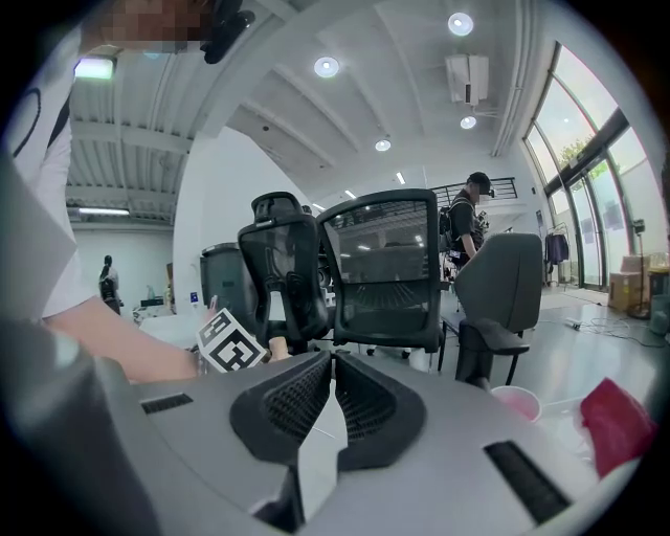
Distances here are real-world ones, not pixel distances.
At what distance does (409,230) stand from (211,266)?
1.506 meters

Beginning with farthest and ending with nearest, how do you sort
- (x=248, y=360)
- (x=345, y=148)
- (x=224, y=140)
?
(x=345, y=148)
(x=224, y=140)
(x=248, y=360)

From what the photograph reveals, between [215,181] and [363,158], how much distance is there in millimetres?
5941

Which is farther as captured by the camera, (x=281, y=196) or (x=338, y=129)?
(x=338, y=129)

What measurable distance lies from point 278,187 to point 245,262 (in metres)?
2.661

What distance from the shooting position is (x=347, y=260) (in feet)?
2.221

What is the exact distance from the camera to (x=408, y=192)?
0.462 metres

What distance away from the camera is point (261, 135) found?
13.306ft

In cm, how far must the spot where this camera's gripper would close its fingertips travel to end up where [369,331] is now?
58.3

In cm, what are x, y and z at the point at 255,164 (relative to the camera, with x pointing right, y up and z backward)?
(-141.2, 188.5, -232.0)

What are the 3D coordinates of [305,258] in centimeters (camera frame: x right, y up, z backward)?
(-14.9, 6.0, -77.5)

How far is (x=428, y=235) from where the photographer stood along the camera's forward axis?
0.499m

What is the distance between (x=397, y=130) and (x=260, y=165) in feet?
17.659

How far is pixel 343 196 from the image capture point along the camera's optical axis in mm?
6782

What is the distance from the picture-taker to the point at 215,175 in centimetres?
144.5

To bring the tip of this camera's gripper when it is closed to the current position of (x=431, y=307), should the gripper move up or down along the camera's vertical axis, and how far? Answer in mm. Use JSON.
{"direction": "down", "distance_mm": 92}

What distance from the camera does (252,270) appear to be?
868 mm

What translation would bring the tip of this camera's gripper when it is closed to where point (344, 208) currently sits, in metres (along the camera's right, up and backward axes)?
(0.045, 0.285, -0.463)

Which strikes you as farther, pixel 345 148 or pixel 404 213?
pixel 345 148

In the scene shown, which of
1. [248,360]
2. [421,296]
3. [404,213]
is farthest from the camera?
[421,296]

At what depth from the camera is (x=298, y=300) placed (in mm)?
827

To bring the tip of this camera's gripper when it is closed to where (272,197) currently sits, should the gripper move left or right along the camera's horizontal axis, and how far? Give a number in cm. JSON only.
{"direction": "left", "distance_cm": 30.8}

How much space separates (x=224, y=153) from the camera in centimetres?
158.3

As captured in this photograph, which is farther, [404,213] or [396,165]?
[396,165]

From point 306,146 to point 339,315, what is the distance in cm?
658.4

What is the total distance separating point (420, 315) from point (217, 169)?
8.085 ft

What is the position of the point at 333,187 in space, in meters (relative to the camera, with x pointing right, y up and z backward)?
(-0.068, 3.721, -6.604)
